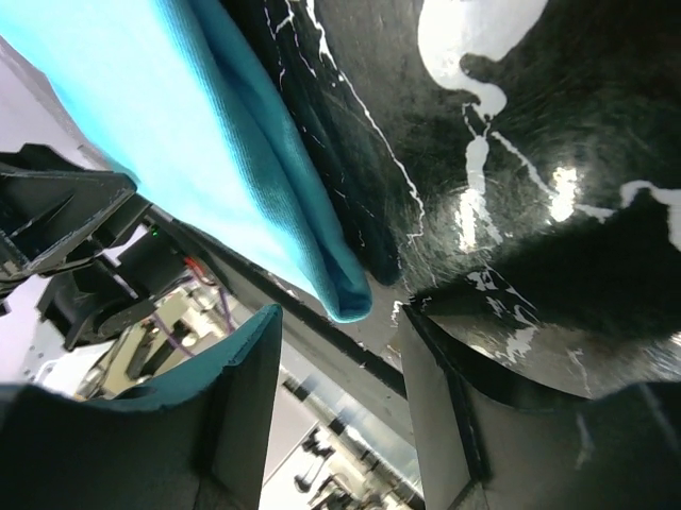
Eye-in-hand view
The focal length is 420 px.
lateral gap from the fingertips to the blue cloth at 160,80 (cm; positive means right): -5.5
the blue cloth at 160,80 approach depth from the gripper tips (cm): 4.4
